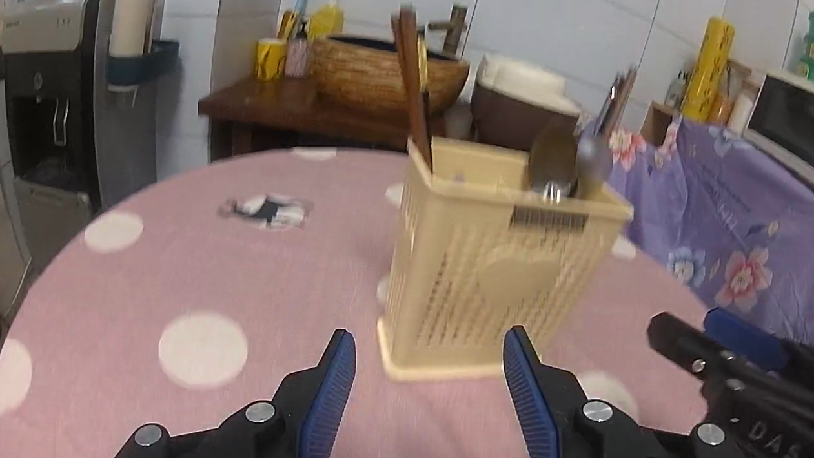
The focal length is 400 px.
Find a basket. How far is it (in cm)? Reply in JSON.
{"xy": [487, 258], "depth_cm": 22.8}
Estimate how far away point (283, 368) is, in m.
0.258
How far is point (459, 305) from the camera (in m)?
0.247
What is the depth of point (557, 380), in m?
0.090
